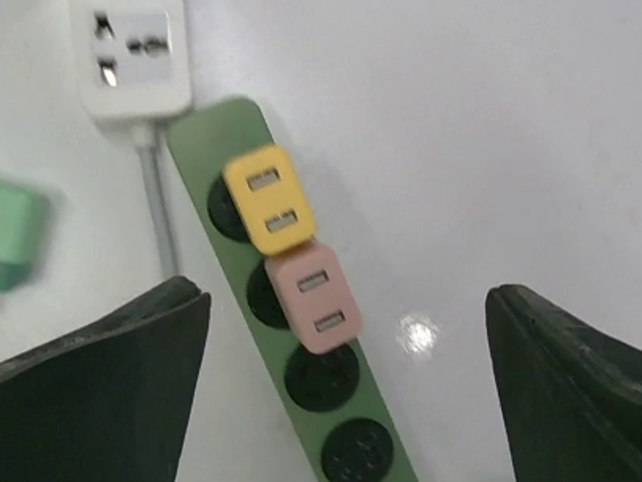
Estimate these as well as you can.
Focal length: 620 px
What's the z-distance of the spot at pixel x=83, y=13 from the camera, in m?
0.268

Locate a yellow plug and estimate the distance from the camera (m).
x=269, y=198, 0.242 m

Along the viewing direction, how far away is the spot at pixel x=78, y=394, in m?
0.085

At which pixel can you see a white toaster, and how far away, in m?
can't see any white toaster

Point to the green power strip.
x=348, y=462

How far back from the lens is the pink plug, in m?
0.249

